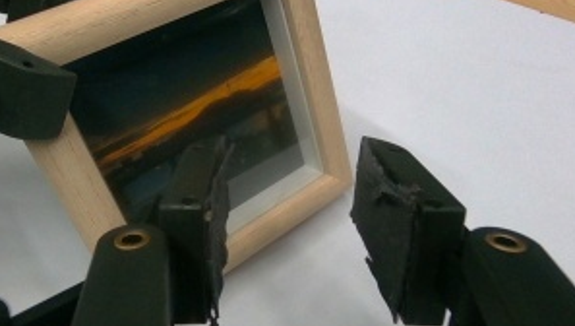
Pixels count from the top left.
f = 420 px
1. Need to know the nearer one: the spot at (219, 0) or the spot at (388, 323).
The spot at (219, 0)
2. What is the true 3D distance from the spot at (219, 0) to the spot at (457, 299)?
119 millimetres
3. Which lies at a shorter distance from the camera: the spot at (419, 105) or the spot at (146, 202)?
The spot at (146, 202)
4. how far away is the spot at (457, 299) from the camera in this shot
72 millimetres
5. How far does the camera sit from the spot at (244, 82)?
169 millimetres
6. Please tell me the depth of the spot at (242, 226) as seen from the camera.
179 millimetres
7. Any idea how far the spot at (419, 105) is from the spot at (242, 226)?
149 millimetres
